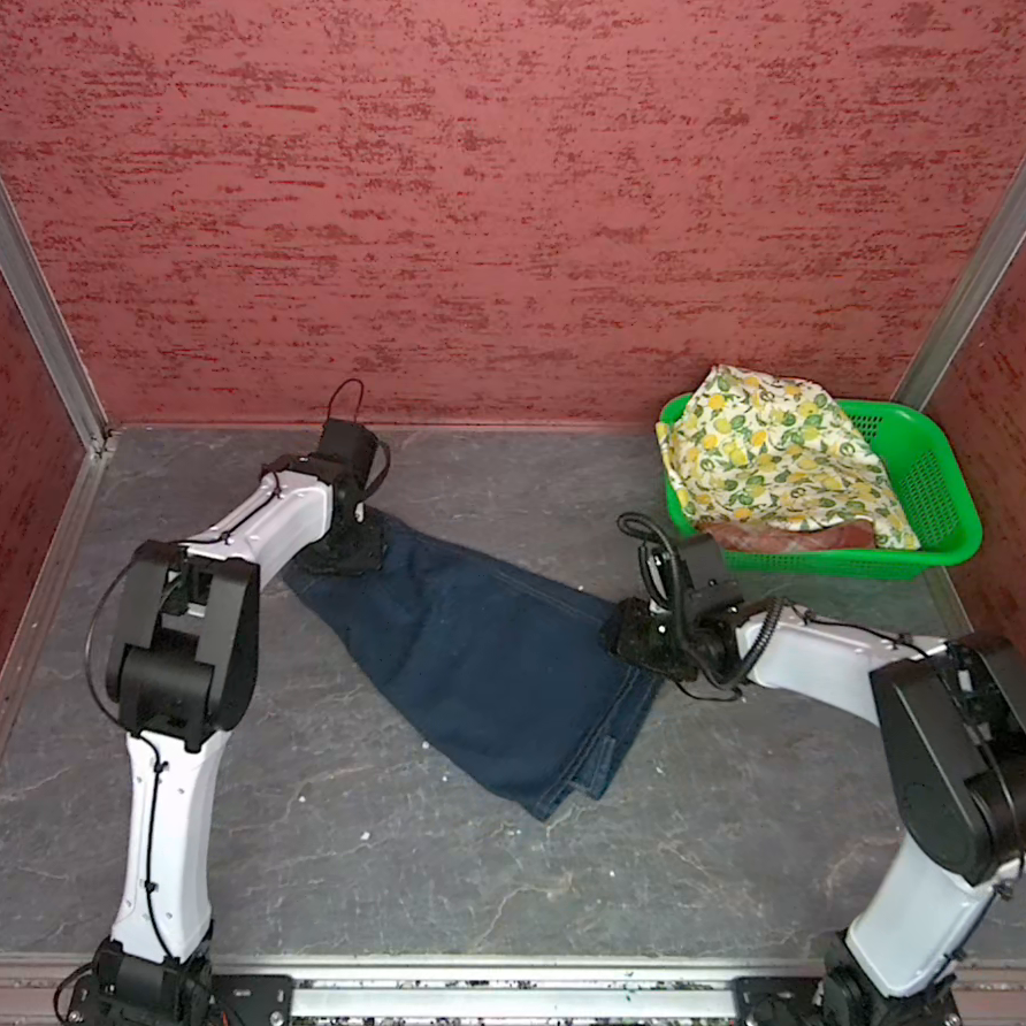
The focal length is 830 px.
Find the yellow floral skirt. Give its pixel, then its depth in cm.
(755, 451), 114.8 cm
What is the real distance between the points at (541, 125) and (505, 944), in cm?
84.6
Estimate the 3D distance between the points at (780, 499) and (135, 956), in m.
0.870
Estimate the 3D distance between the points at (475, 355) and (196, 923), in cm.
77.5
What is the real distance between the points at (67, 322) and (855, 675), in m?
1.044
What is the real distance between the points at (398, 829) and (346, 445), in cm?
40.5
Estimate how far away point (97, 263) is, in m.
1.062
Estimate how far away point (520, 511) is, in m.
1.147
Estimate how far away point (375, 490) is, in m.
0.937
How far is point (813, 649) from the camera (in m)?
0.628
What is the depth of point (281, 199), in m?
0.980
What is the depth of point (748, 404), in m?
1.127
